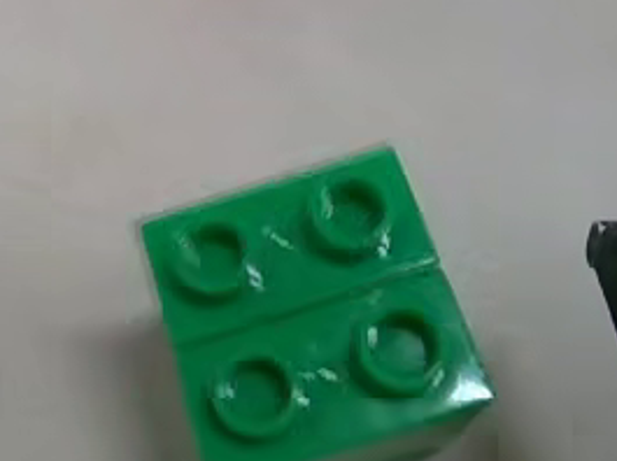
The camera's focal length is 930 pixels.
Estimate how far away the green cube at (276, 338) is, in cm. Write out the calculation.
Real span: about 3.2 cm
Edge pixels: (181, 368), (448, 286)
Span in pixels = sqrt((448 - 181)^2 + (368 - 286)^2) = 279 px
Distance from the camera = focal length * real span / span in pixels = 930 * 3.2 / 279 = 10.7 cm
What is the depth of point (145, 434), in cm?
12.5
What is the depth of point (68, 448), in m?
0.12
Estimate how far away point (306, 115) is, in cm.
14.3
